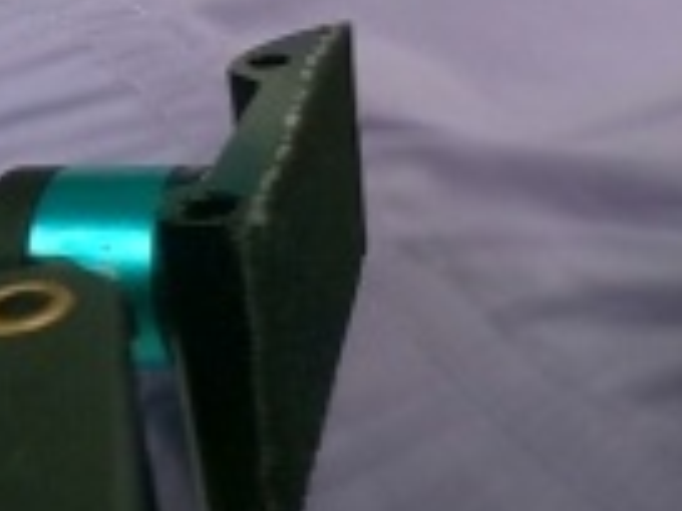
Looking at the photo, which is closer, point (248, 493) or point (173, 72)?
point (248, 493)

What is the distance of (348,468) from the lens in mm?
109

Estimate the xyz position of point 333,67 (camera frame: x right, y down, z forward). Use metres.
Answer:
(0.000, -0.017, 0.100)

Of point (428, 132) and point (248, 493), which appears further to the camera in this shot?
point (428, 132)

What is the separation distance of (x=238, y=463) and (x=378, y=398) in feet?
0.10

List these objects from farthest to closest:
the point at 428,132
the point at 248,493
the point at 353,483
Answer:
the point at 428,132 > the point at 353,483 > the point at 248,493

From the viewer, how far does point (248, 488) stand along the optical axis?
0.08m

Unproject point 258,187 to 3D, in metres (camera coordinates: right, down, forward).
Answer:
(-0.006, -0.005, 0.080)

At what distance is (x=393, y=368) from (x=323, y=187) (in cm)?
2.7

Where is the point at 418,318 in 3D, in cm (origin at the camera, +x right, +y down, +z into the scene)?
(0.8, 0.6, 11.6)

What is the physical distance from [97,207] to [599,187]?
63mm

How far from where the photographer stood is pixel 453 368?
0.11 m

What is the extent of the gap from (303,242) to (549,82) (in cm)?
6.7

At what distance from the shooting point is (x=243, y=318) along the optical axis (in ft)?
0.25

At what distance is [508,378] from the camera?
0.370 ft

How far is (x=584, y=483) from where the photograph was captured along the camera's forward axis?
0.365 feet

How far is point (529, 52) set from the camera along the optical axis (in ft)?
0.48

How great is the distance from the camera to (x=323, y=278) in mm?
92

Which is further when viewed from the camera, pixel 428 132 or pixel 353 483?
pixel 428 132

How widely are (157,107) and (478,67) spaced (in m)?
0.04

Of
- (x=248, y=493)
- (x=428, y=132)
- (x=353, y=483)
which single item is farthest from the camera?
(x=428, y=132)

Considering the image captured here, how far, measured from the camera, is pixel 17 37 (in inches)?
5.52
